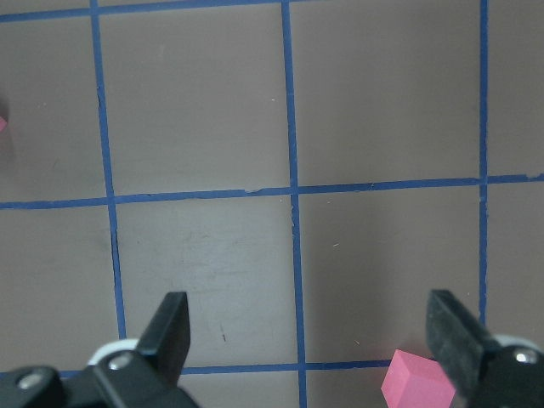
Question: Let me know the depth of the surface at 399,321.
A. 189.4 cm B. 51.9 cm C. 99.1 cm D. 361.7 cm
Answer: B

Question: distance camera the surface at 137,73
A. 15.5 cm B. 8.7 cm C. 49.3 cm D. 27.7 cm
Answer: C

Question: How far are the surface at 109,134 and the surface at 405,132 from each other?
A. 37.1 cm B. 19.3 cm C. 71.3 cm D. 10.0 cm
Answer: A

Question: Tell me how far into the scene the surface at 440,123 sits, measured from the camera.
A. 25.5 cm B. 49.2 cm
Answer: B

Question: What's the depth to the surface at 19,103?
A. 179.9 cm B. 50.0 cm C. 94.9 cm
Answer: B

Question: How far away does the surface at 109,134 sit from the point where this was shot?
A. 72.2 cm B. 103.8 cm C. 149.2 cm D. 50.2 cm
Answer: D

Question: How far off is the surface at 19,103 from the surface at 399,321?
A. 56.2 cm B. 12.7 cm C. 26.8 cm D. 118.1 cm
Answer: A

